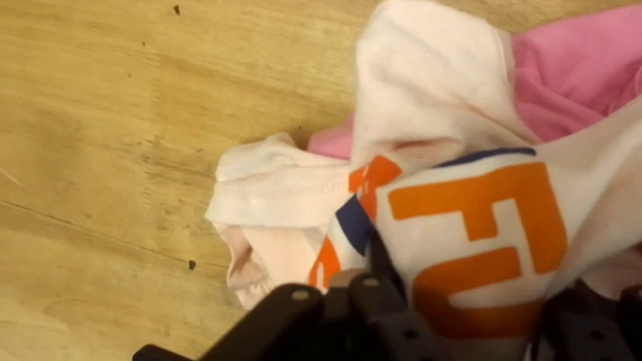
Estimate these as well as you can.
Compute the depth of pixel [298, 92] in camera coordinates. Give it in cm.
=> I'd estimate 24.2 centimetres.
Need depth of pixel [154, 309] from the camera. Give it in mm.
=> It's 317 millimetres away.
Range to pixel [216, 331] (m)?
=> I'd say 0.304 metres.
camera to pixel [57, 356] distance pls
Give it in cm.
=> 36.3 centimetres, roughly.
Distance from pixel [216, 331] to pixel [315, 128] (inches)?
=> approx 5.9 inches
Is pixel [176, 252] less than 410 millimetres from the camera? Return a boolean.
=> true
